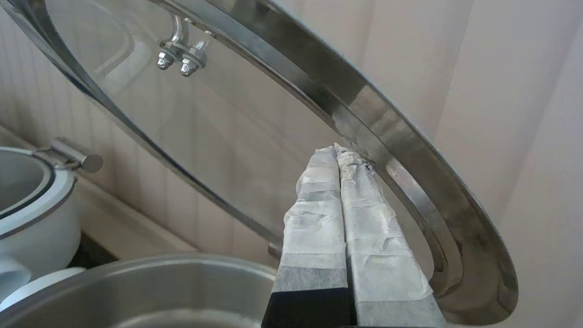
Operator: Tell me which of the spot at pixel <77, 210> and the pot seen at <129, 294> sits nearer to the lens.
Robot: The pot seen at <129, 294>, it seems.
